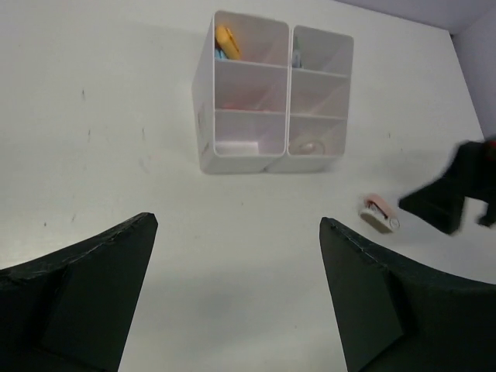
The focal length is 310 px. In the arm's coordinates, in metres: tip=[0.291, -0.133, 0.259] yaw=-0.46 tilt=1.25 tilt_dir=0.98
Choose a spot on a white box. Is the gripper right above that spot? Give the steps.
White box: at (269, 115)
Where the gripper would land: (165, 265)
Offset right in the image ~ 0.093 m
Offset up in the image ~ 0.175 m
Image right, in the arm's axes = (cos(yaw), sin(yaw)) = (cos(-0.46), sin(-0.46)) = (0.896, -0.444)
Image up, in the arm's axes = (-sin(yaw), cos(yaw)) = (0.444, 0.896)
Move = offset right * image right + offset up * image up = 0.093 * (0.896, -0.444) + 0.175 * (0.444, 0.896) = (0.161, 0.116) m
Goal = tip + move = (0.291, -0.133) + (0.161, 0.116) = (0.452, -0.017) m
Distance to move = sqrt(0.161**2 + 0.116**2) = 0.198 m
Lined up (within 0.02 m)? 0.198 >= 0.02, so no
